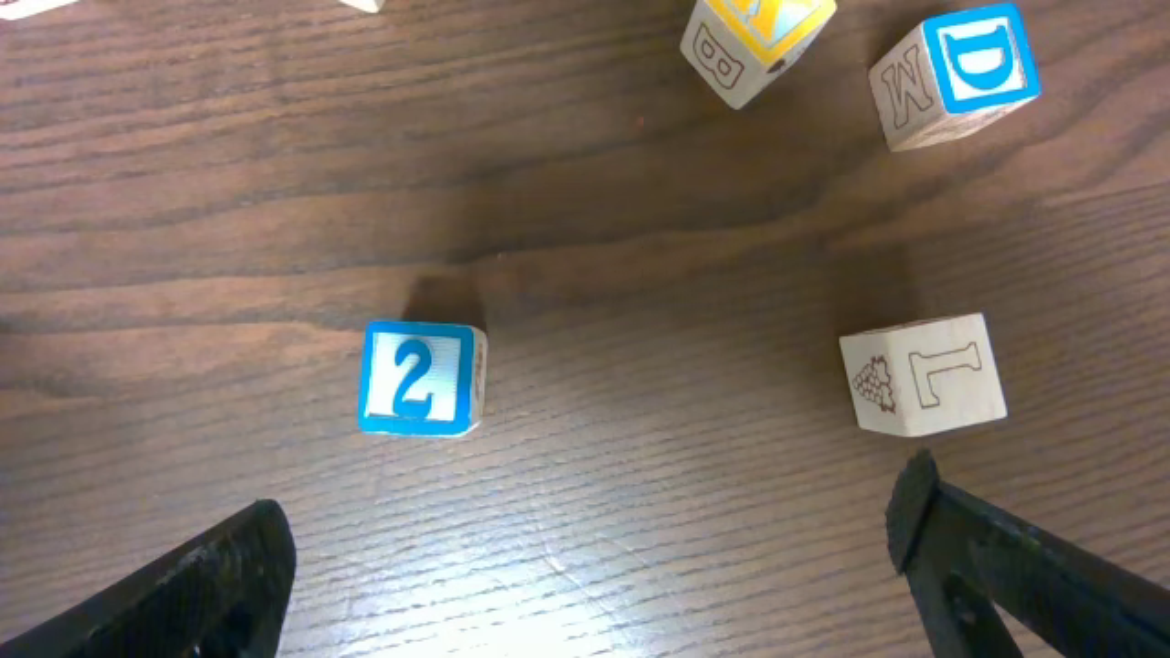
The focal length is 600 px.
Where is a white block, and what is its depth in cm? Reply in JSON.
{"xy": [920, 366], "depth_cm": 16.6}
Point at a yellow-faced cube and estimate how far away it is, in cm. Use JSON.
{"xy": [750, 37], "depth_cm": 17.2}
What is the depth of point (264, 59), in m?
0.20
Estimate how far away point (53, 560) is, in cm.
18.0
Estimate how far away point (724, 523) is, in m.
0.19
